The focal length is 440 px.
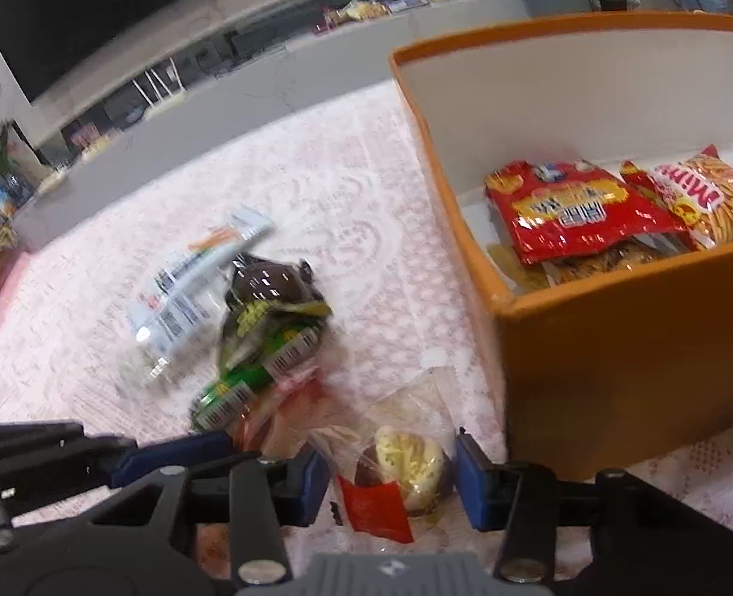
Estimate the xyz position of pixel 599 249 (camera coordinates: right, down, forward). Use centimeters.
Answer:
(11.0, -2.5, 19.3)

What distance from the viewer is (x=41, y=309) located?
0.467 meters

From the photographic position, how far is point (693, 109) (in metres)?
0.247

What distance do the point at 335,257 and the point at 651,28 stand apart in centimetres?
27.5

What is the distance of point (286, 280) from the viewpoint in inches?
10.42

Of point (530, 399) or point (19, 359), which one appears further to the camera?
point (19, 359)

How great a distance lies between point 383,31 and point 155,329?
5.137 feet

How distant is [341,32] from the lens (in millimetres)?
1463

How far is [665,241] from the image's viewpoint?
0.625 feet

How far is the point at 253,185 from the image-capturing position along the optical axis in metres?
0.440

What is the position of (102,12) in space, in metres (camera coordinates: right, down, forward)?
(-1.097, -1.197, 1.320)

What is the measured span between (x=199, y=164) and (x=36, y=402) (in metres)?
0.361

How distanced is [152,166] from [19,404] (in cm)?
157.3

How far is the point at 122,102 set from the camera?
169.4cm

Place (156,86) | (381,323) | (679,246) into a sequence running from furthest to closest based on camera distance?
(156,86), (381,323), (679,246)

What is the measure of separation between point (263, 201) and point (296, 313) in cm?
20.7

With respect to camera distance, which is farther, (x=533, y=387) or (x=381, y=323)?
(x=381, y=323)

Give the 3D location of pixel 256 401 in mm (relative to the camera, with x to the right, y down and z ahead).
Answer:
(-57, 52, 222)

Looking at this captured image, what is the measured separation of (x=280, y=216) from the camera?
376mm

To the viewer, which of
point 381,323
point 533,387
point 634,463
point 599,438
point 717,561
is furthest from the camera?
point 381,323

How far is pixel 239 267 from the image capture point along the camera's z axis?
0.941 feet

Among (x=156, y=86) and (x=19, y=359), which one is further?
(x=156, y=86)

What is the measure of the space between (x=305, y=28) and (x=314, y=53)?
0.328 m
